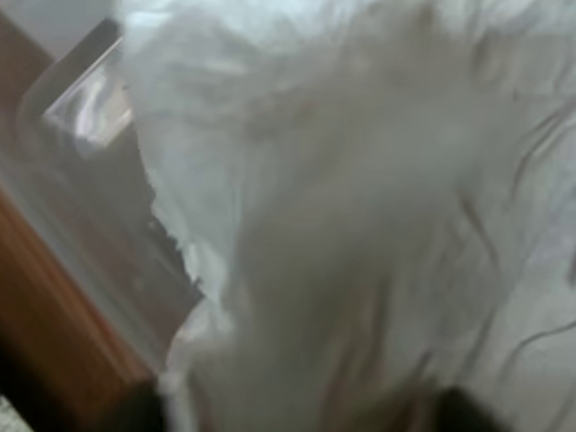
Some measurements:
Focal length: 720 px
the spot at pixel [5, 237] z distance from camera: 40.4 cm.
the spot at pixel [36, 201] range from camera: 29.6 cm.
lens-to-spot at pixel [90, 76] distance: 40.7 cm.
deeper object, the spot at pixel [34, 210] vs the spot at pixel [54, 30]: The spot at pixel [54, 30].
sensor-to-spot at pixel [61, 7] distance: 36.0 cm.
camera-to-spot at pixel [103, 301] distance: 27.9 cm.
